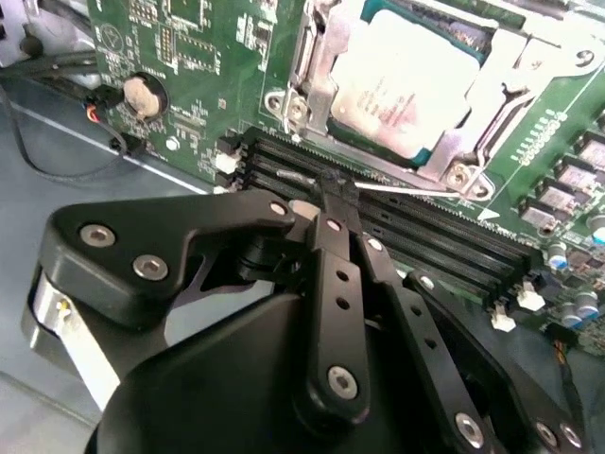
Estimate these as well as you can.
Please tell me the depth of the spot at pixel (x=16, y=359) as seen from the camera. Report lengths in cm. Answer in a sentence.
The camera is separated from the spot at pixel (x=16, y=359) by 13 centimetres.
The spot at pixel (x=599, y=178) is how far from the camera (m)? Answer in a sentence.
The spot at pixel (x=599, y=178) sits 0.13 metres from the camera.
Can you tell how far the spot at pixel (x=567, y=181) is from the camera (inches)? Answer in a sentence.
From the lens, the spot at pixel (x=567, y=181) is about 5 inches away.
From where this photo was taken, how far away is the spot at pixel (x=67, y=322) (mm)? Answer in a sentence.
The z-distance from the camera to the spot at pixel (x=67, y=322) is 69 millimetres.
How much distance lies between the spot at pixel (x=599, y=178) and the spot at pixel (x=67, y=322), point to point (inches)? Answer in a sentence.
The spot at pixel (x=67, y=322) lies at a distance from the spot at pixel (x=599, y=178) of about 7 inches.
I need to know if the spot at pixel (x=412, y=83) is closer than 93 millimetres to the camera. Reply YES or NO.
NO.
